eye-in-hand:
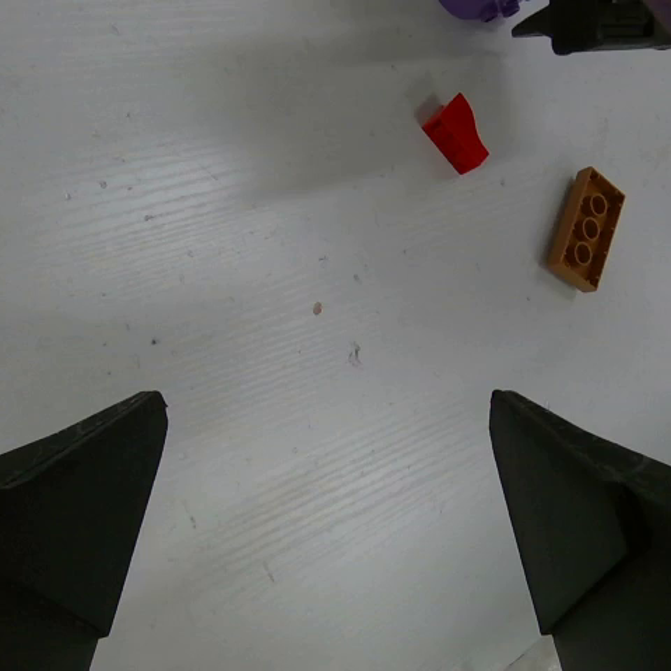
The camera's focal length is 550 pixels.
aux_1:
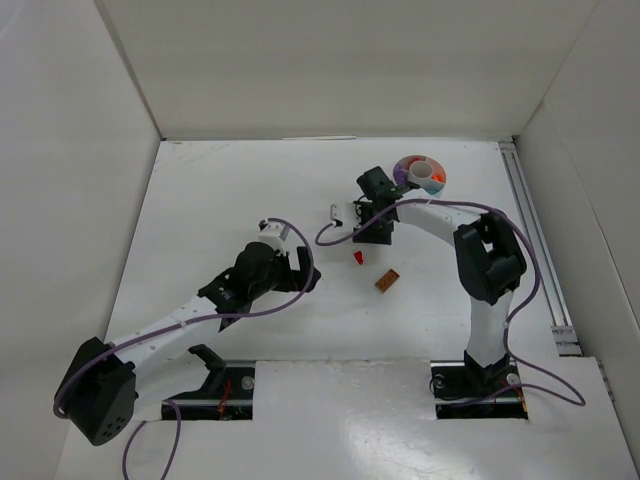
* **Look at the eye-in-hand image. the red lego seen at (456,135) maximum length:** 0.034 metres
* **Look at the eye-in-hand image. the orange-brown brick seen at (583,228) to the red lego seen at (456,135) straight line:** 0.094 metres
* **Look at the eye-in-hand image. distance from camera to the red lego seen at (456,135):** 0.262 metres
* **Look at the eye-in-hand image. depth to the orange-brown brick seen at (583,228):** 0.300 metres
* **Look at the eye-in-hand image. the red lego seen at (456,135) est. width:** 0.020 metres
